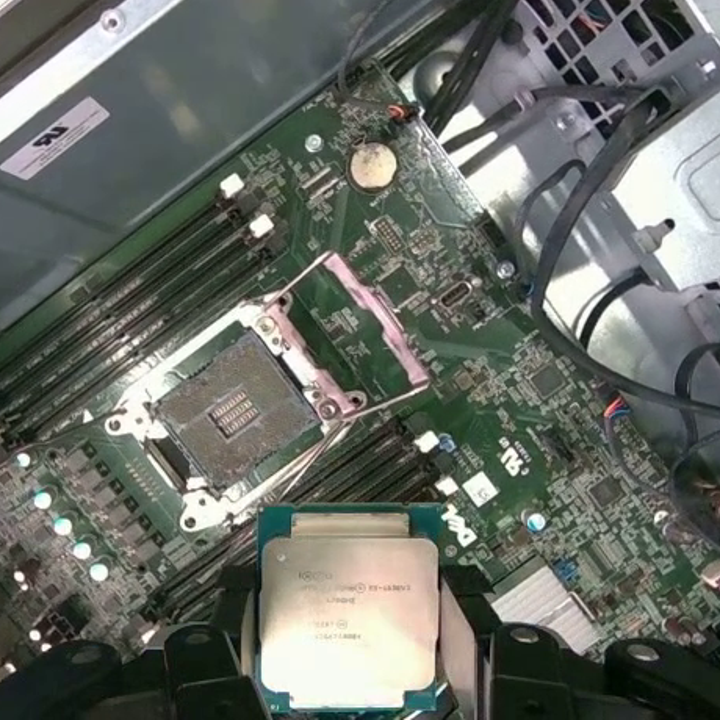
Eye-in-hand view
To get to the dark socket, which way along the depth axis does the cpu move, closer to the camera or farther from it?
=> farther
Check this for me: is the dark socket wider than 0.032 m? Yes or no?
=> yes
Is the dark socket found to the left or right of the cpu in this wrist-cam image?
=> left
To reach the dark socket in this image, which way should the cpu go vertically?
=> up
